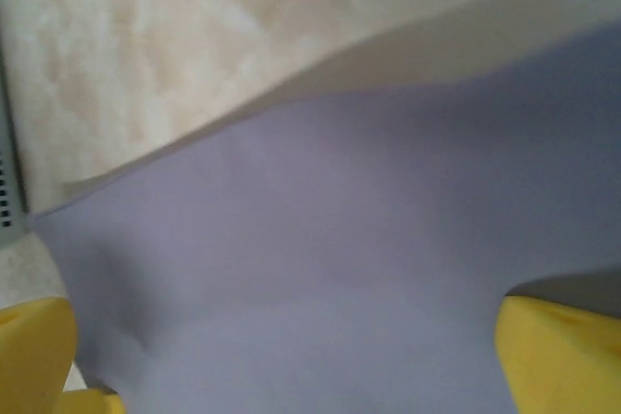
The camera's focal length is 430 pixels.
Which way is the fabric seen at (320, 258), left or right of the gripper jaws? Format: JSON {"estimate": "right"}
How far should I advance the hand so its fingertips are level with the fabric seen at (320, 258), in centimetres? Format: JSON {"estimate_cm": 6.3}
